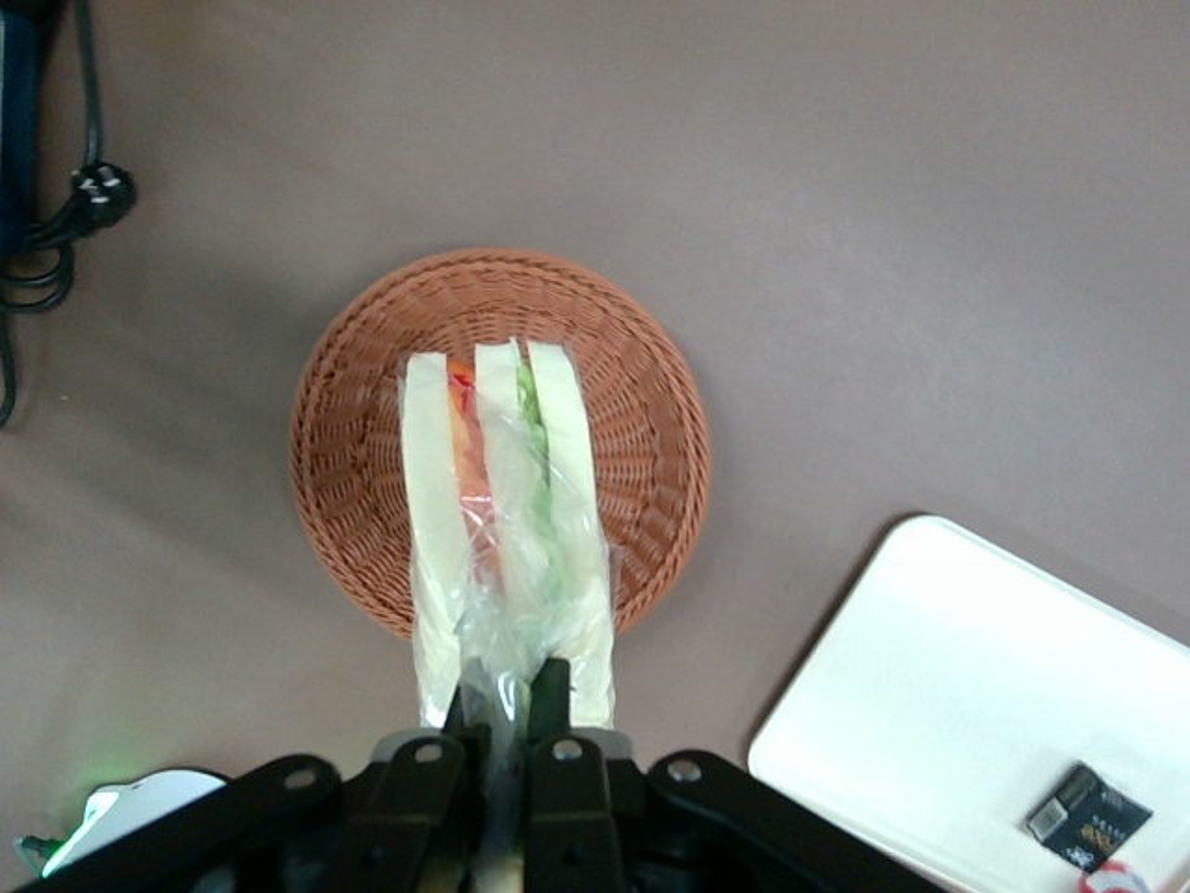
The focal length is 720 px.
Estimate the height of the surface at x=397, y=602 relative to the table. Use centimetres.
4.9
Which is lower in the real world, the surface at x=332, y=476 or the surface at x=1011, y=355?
surface at x=1011, y=355
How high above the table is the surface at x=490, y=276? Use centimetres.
4.6
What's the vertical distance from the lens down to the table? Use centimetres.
53.3
